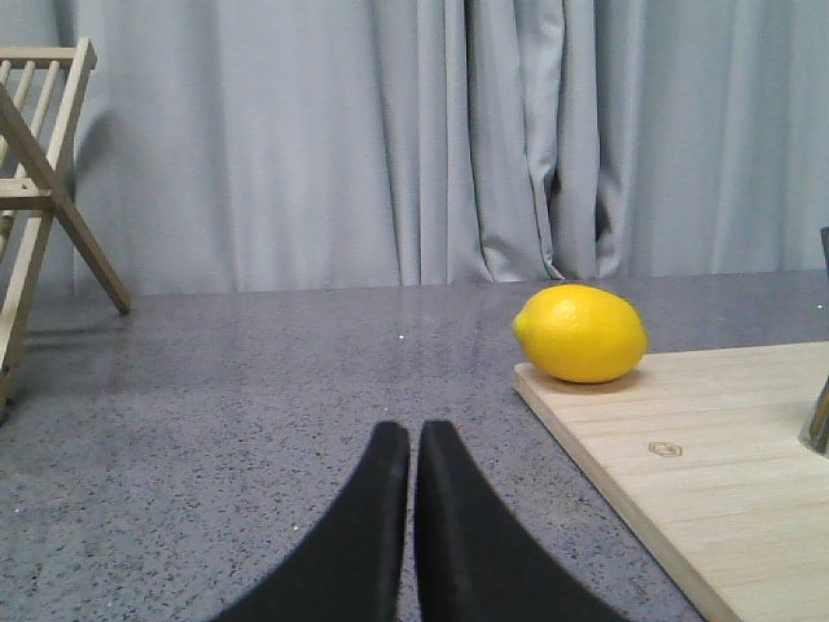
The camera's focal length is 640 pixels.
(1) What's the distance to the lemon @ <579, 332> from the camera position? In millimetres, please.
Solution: 397 millimetres
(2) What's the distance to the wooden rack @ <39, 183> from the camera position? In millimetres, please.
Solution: 488 millimetres
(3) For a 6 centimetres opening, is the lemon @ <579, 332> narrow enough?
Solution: No
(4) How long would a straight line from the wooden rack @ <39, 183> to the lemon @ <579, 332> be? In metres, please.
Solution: 0.411 metres
